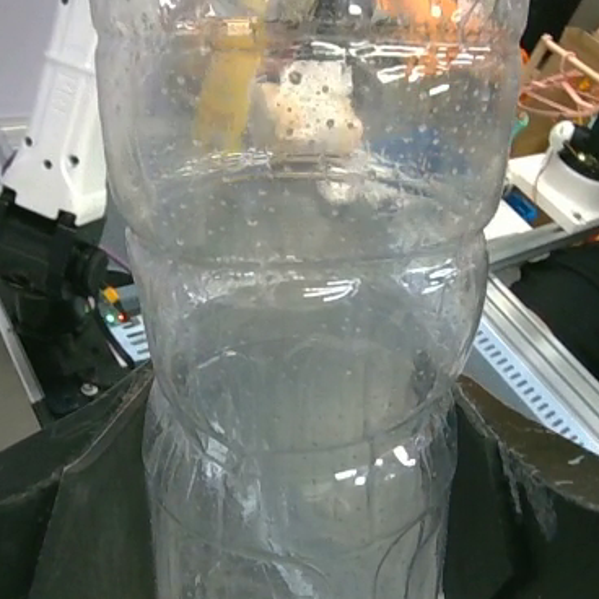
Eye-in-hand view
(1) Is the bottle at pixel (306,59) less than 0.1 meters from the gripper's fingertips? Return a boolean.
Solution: True
